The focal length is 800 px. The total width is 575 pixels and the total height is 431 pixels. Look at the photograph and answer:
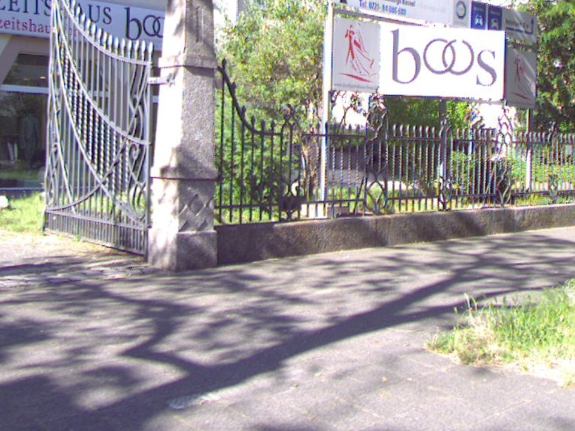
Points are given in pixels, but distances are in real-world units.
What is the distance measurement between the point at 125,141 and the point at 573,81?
22.3m

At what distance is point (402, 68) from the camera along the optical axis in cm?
1192

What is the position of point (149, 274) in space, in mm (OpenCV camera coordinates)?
(-1260, 514, 7278)

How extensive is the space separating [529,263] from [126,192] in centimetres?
440

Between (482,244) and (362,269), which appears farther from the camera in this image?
(482,244)

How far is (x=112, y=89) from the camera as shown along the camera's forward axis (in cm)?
862

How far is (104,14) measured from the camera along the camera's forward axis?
61.6 ft

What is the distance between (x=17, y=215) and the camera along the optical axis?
10.7 m

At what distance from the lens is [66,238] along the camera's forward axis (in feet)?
30.3

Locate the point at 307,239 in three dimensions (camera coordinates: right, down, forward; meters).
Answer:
(0.22, 0.25, 8.92)

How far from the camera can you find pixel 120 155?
841 centimetres

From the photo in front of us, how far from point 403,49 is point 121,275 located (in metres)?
6.33

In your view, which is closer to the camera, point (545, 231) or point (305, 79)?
point (545, 231)

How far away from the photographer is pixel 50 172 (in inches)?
388

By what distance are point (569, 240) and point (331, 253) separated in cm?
393

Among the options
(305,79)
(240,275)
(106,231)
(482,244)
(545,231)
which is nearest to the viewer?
(240,275)

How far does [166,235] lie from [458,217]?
15.4 ft

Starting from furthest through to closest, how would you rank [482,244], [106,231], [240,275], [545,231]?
1. [545,231]
2. [482,244]
3. [106,231]
4. [240,275]

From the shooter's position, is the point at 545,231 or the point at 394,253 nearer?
the point at 394,253

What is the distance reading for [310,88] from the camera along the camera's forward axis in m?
12.4

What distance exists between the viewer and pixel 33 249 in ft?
27.5

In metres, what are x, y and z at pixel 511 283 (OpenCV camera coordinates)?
(2.09, 0.60, 7.68)

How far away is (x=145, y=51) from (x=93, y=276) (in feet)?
7.59
